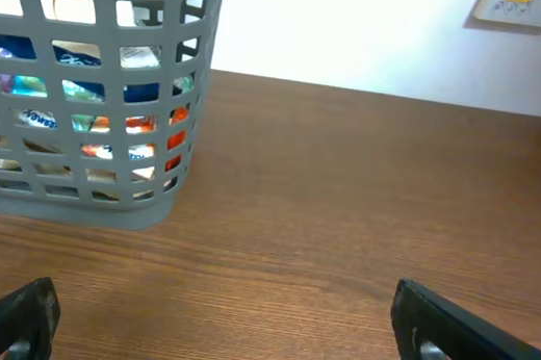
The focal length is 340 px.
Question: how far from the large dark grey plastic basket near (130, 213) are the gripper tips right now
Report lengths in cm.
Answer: about 21.0 centimetres

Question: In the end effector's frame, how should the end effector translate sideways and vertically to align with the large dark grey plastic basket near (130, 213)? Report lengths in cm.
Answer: left by 8.3 centimetres, down by 8.1 centimetres

